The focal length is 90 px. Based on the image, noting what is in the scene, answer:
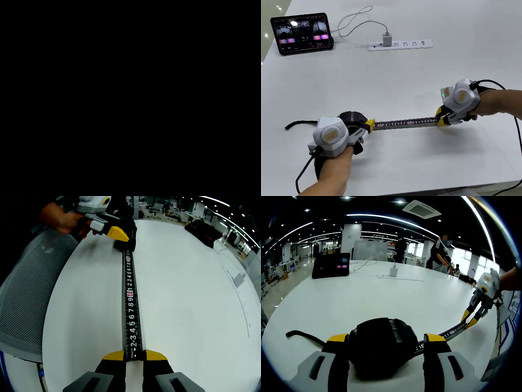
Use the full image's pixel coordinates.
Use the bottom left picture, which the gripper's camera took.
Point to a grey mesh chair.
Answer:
(21, 310)

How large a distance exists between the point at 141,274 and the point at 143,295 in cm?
5.2

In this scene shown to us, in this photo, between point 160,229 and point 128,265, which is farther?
point 160,229

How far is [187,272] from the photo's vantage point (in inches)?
7.74

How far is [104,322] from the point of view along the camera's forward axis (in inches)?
5.60

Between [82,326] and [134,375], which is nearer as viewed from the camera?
[134,375]

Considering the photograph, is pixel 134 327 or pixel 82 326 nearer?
pixel 134 327

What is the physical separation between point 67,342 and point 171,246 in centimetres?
36.4

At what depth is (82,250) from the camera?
0.267 meters

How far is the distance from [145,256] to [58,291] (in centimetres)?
23.1

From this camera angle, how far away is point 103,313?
0.151 meters

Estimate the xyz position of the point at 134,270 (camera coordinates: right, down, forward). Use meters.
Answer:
(0.009, -0.050, 0.197)

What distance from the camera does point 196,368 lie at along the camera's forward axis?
0.091 metres

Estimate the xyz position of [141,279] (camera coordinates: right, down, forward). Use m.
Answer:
(0.022, -0.029, 0.184)

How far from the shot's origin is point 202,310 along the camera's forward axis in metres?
0.145

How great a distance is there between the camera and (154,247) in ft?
0.804

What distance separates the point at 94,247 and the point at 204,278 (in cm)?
33.4

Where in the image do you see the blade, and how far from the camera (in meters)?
[130,306], 0.139 meters

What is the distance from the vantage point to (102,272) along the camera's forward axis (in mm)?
200
